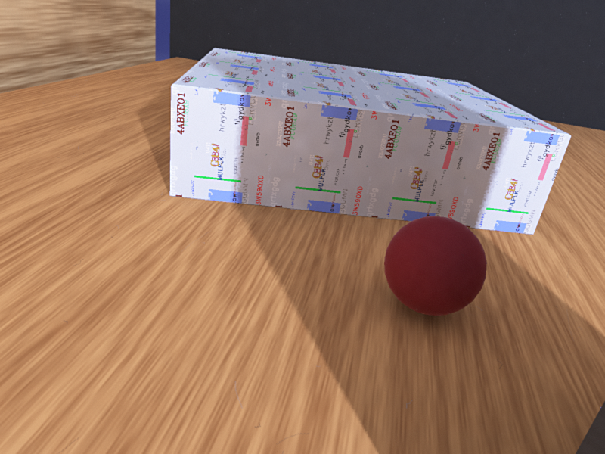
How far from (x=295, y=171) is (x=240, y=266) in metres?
0.07

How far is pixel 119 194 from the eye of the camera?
26.2 centimetres

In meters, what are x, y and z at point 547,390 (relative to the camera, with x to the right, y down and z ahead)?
(0.085, 0.056, 0.166)

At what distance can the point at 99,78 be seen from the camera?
1.692 feet

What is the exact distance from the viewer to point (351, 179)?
0.27 metres

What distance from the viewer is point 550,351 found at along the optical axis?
186mm

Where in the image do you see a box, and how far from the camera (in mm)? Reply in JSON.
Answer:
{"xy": [358, 143], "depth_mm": 258}

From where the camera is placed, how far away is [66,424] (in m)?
0.13

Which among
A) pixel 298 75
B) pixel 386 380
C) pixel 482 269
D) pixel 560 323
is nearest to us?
pixel 386 380

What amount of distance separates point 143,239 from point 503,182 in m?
0.20

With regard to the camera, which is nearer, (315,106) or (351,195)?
(315,106)

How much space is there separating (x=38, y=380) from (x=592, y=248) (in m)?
0.29

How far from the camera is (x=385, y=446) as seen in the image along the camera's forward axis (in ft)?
0.45

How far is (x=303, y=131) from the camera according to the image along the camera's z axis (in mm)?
254

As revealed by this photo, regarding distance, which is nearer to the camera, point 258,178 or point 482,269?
point 482,269

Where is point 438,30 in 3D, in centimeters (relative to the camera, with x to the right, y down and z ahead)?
(17.8, -25.7, 63.0)

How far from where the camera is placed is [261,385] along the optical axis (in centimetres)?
15.1

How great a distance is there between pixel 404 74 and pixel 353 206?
176 mm
